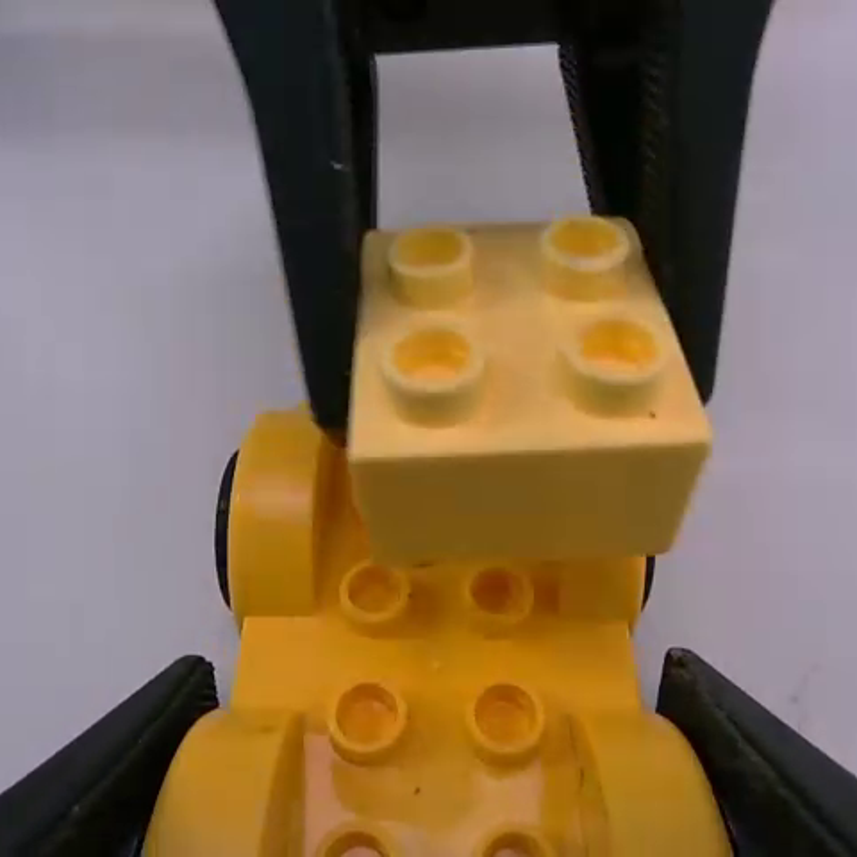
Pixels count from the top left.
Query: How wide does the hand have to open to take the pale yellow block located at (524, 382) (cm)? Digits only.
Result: 3.2
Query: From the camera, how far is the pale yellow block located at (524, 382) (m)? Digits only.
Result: 0.066
